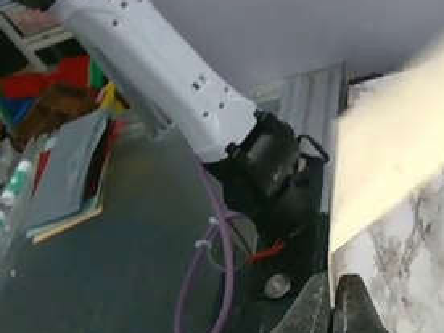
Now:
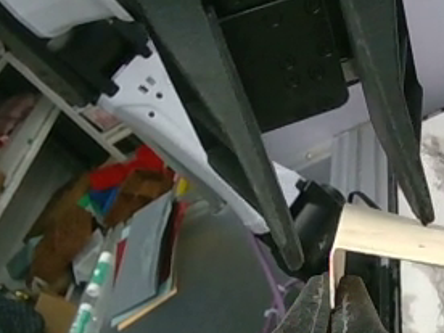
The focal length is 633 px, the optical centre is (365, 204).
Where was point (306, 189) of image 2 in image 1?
[263, 119]
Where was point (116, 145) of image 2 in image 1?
[37, 53]
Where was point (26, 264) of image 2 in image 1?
out of view
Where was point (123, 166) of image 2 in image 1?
[42, 77]
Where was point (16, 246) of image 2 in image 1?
out of view
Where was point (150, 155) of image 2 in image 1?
[76, 69]
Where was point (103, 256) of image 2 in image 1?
[22, 165]
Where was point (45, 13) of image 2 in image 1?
out of view
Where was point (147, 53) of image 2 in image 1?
out of view
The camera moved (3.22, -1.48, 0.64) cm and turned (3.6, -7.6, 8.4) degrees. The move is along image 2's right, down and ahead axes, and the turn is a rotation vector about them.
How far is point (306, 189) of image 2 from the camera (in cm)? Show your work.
Same point in image 1: (263, 119)
Lens distortion: small
Corrected for the turn = (263, 119) rotated by (-3.6, 7.6, -8.4) degrees = (340, 169)
Parallax in x = 340 - 306 = 34 px
Pixels from centre = 340 - 365 = -25 px
Depth = (focal length * move right - pixels from centre * move ahead) / parallax = (633 * 3.22 - (-25) * 0.64) / 34 = (2038.26 - (-16)) / 34 = 2054.26 / 34 = 60.4 cm
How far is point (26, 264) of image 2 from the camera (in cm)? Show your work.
Same point in image 1: out of view, so can't triangulate
Depth ≈ 252.4 cm
